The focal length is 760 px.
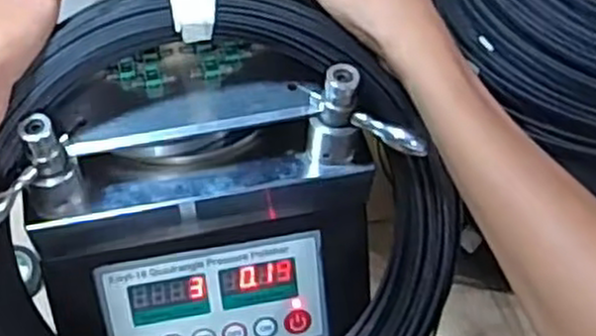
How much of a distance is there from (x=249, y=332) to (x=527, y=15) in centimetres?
28.1

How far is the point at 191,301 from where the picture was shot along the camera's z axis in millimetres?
506

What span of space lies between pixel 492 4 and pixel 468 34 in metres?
0.026

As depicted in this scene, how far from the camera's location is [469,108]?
0.398m

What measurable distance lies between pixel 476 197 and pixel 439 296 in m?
0.119

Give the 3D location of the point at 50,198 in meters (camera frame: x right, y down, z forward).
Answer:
(-0.148, 0.018, 0.439)

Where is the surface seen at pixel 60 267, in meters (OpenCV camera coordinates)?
(-0.158, 0.066, 0.487)

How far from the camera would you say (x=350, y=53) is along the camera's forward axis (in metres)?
0.441

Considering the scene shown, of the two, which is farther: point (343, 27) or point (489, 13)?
point (489, 13)

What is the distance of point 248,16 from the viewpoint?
429 millimetres

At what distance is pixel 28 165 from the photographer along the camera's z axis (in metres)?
0.418

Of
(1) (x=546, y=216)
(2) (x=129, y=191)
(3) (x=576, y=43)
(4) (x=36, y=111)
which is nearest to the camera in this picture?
(1) (x=546, y=216)

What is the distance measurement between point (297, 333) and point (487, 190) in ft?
0.666

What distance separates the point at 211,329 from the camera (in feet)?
1.701

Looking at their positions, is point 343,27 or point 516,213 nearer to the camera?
point 516,213

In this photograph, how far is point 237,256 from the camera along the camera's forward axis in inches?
19.84

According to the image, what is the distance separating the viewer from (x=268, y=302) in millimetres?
525

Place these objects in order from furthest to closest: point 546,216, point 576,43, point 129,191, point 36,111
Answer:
point 576,43
point 129,191
point 36,111
point 546,216

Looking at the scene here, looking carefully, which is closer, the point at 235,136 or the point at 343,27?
the point at 343,27

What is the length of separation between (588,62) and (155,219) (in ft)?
1.103

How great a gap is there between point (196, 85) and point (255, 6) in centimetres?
7.0

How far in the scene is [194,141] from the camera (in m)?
0.497

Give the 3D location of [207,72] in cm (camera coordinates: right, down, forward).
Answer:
(-5.6, -5.8, 46.3)
